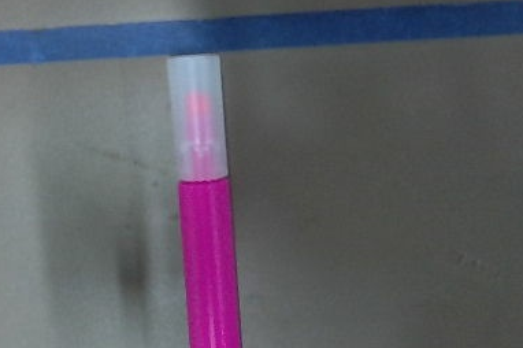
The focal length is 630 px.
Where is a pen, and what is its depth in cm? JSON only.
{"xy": [193, 74], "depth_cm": 14.4}
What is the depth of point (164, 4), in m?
0.176
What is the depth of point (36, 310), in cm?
18.7
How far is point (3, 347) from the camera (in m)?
0.189
